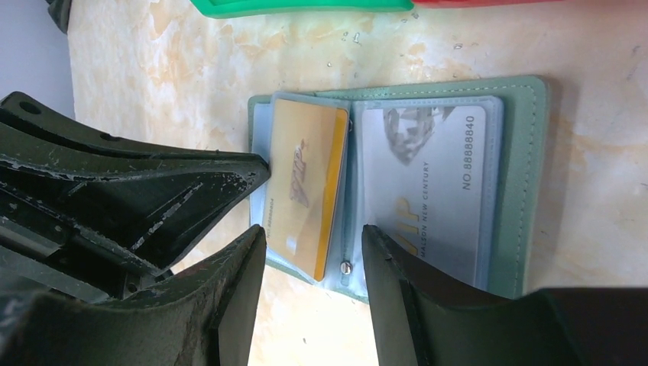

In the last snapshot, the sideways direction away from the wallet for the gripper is left.
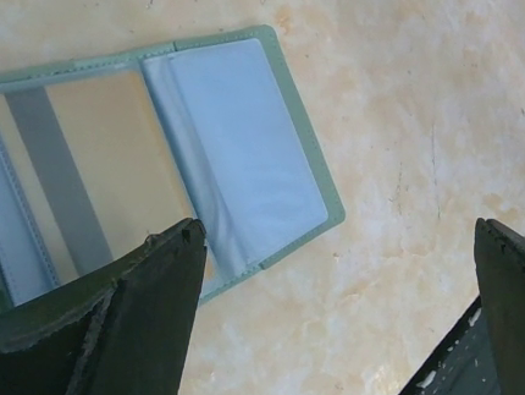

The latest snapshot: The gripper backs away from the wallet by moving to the right.
